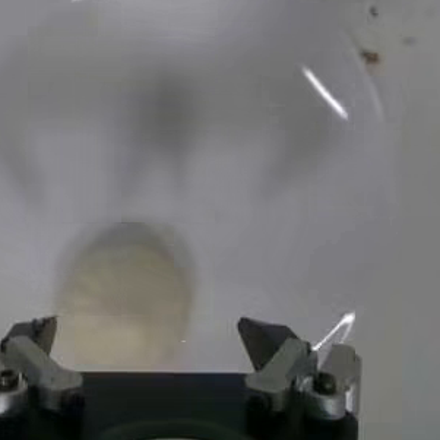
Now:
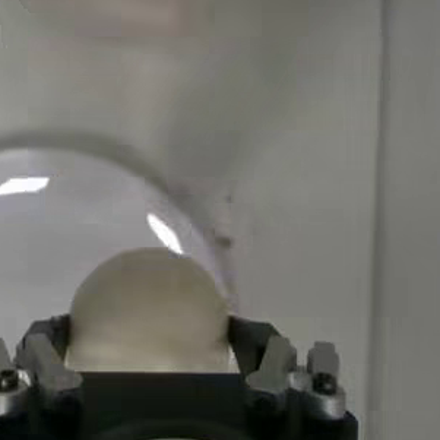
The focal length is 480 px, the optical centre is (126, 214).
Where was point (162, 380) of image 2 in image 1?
on the gripper
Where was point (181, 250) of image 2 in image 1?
[309, 75]
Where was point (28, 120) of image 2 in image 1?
out of view
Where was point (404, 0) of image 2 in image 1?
out of view
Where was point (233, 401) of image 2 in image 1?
on the gripper
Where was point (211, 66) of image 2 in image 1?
out of view
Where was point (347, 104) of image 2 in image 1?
out of view
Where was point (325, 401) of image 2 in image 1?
on the gripper
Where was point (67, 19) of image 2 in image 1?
out of view
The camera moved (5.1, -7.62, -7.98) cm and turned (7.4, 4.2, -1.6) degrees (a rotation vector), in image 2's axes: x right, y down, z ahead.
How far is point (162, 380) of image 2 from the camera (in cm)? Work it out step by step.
Same point in image 1: it moves with the camera, so can't triangulate
Depth by eye ≈ 15.8 cm
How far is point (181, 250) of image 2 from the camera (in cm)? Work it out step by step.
Same point in image 1: (309, 75)
Lens distortion: small
Corrected for the turn = (309, 75) rotated by (-7.4, -4.2, 1.6) degrees = (268, 147)
Shift in y = 147 - 250 = -103 px
Pixels from centre = 147 - 214 = -67 px
Depth = (focal length * move down - pixels from centre * move ahead) / shift = (480 * (-7.62) - (-67) * (-7.98)) / (-103) = (-3657.6 - 534.66) / (-103) = -4192.26 / (-103) = 40.7 cm
